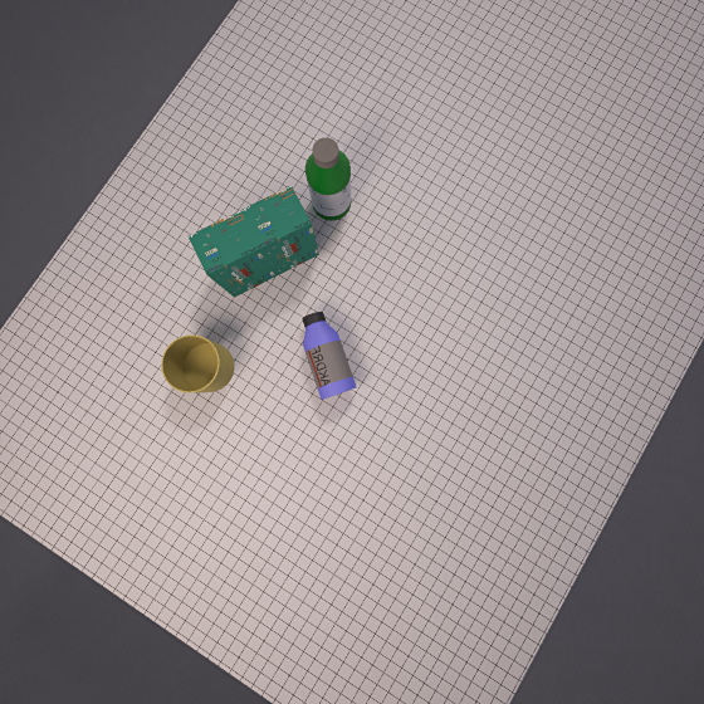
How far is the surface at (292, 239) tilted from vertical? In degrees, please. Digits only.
1
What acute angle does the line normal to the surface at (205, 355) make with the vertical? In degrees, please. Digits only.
0
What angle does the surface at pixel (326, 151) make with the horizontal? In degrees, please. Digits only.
0
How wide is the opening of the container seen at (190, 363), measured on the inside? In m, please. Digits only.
0.068
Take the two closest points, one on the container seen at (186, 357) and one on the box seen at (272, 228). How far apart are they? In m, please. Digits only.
0.068
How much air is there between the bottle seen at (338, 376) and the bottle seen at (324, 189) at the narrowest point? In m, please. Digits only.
0.139
